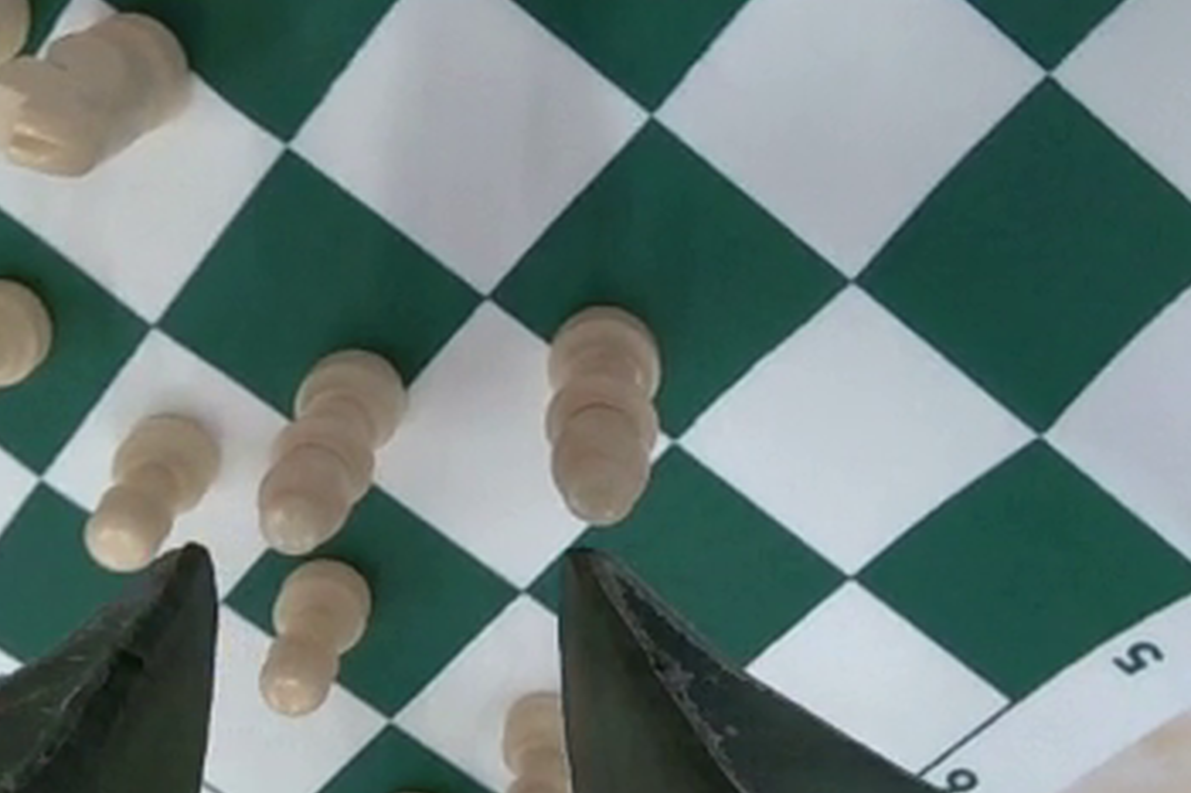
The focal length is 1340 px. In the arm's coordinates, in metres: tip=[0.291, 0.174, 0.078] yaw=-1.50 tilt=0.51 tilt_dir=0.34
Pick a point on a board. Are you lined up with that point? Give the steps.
Board: pixel (937, 11)
Going straight down, the gripper lands at: (455, 373)
Gap right in the image ~ 0.063 m
Gap up in the image ~ 0.057 m
Image right, in the arm's axes = (cos(yaw), sin(yaw)) = (cos(-1.50), sin(-1.50)) = (0.071, -0.997)
Image up, in the arm's axes = (-sin(yaw), cos(yaw)) = (0.997, 0.071)
Move = gap right * image right + gap up * image up = 0.063 * (0.071, -0.997) + 0.057 * (0.997, 0.071) = (0.061, -0.059) m
Target = tip + move = (0.291, 0.174) + (0.061, -0.059) = (0.352, 0.115) m
Distance to move = sqrt(0.061**2 + (-0.059)**2) = 0.085 m
Lined up (within 0.02 m)? 0.085 >= 0.02, so no
